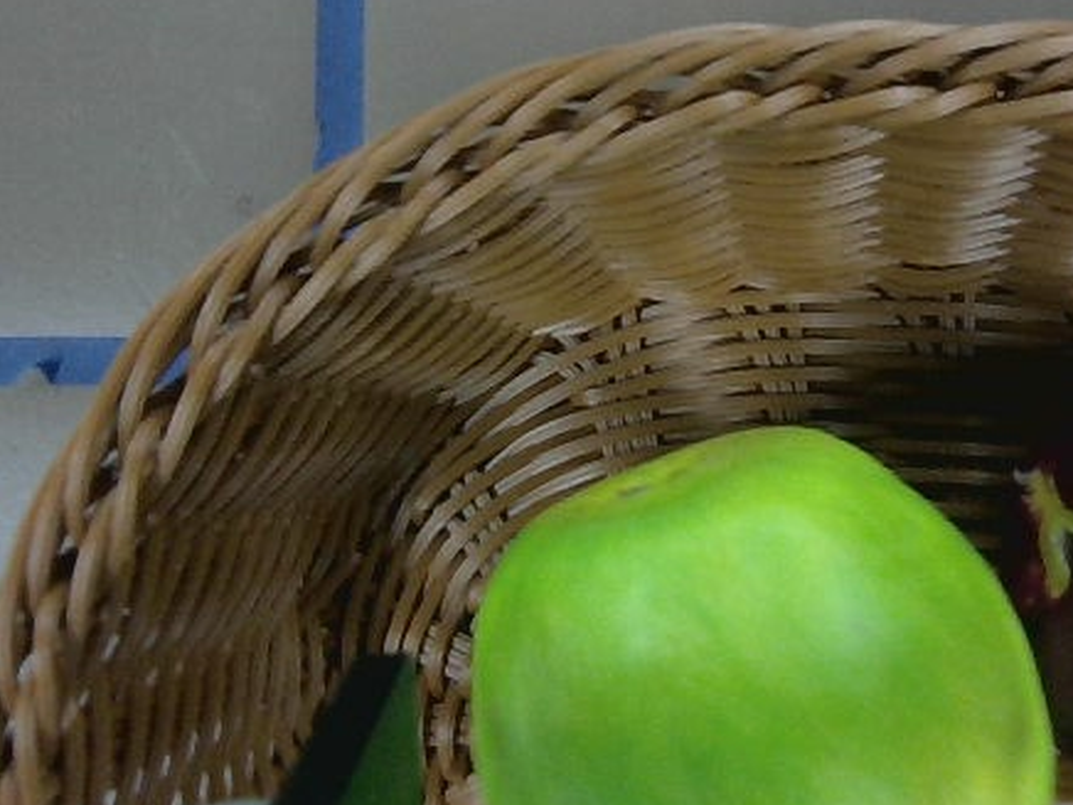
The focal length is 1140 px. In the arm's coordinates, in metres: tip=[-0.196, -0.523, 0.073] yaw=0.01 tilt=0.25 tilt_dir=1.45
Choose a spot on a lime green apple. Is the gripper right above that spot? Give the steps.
Lime green apple: pixel (756, 658)
Spot straight below the gripper: (757, 678)
Error right in the picture ~ -0.001 m
Error up in the picture ~ 0.006 m
Picture right, in the arm's axes = (cos(yaw), sin(yaw)) = (cos(0.01), sin(0.01)) = (1.000, 0.010)
Picture up, in the arm's axes = (-sin(yaw), cos(yaw)) = (-0.010, 1.000)
Move = error right * picture right + error up * picture up = -0.001 * (1.000, 0.010) + 0.006 * (-0.010, 1.000) = (-0.001, 0.006) m
Target = tip + move = (-0.196, -0.523) + (-0.001, 0.006) = (-0.197, -0.517) m
Distance to move = sqrt((-0.001)**2 + 0.006**2) = 0.006 m
Lined up (within 0.02 m)? 0.006 < 0.02, so yes
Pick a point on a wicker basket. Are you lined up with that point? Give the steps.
Wicker basket: pixel (865, 163)
Spot straight below the gripper: (757, 678)
Error right in the picture ~ 0.020 m
Error up in the picture ~ 0.076 m
Picture right, in the arm's axes = (cos(yaw), sin(yaw)) = (cos(0.01), sin(0.01)) = (1.000, 0.010)
Picture up, in the arm's axes = (-sin(yaw), cos(yaw)) = (-0.010, 1.000)
Move = error right * picture right + error up * picture up = 0.020 * (1.000, 0.010) + 0.076 * (-0.010, 1.000) = (0.019, 0.076) m
Target = tip + move = (-0.196, -0.523) + (0.019, 0.076) = (-0.177, -0.447) m
Distance to move = sqrt(0.019**2 + 0.076**2) = 0.078 m
Lined up (within 0.02 m)? 0.078 >= 0.02, so no
